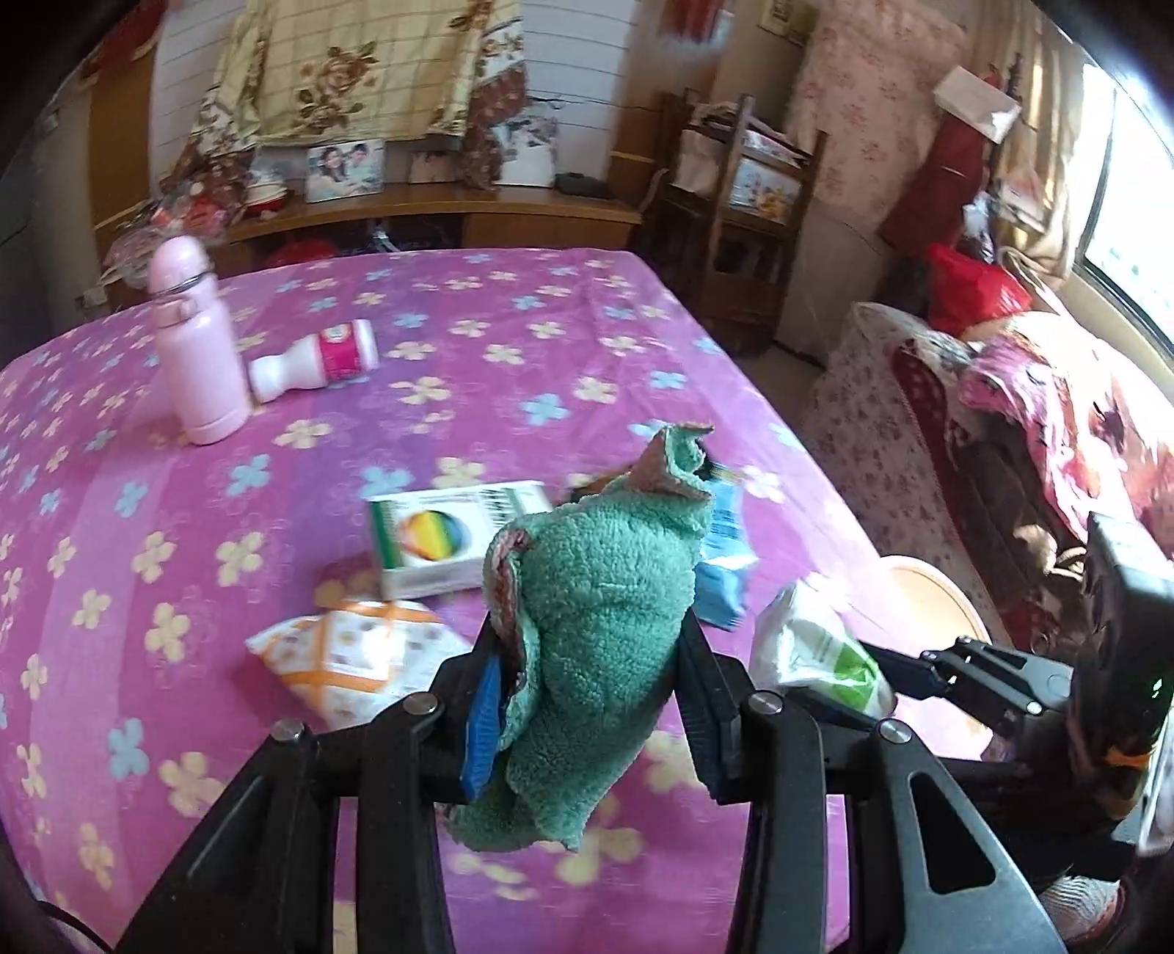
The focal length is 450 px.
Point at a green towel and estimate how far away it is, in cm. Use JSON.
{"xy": [599, 624], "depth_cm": 9.6}
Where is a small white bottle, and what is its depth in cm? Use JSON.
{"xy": [316, 360], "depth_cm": 30.9}
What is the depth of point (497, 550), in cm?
10.4
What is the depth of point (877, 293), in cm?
130.4
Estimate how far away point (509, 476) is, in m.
0.308
